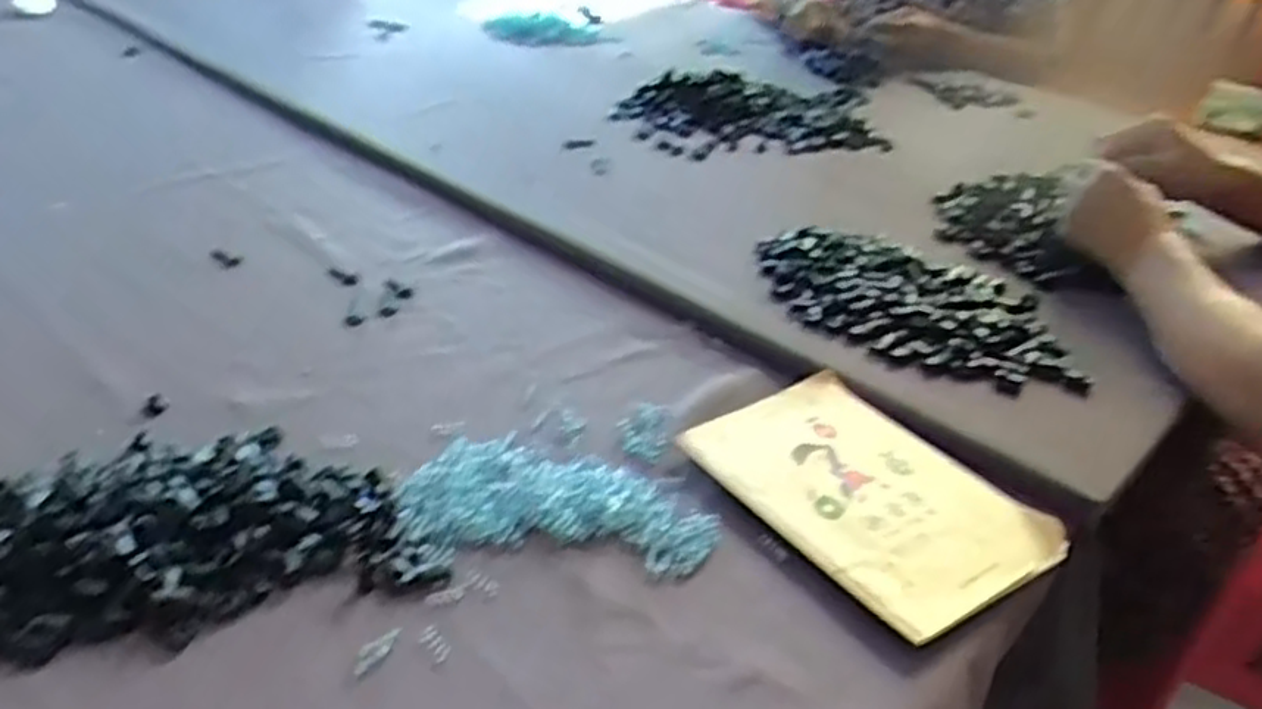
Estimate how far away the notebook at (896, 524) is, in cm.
61.0
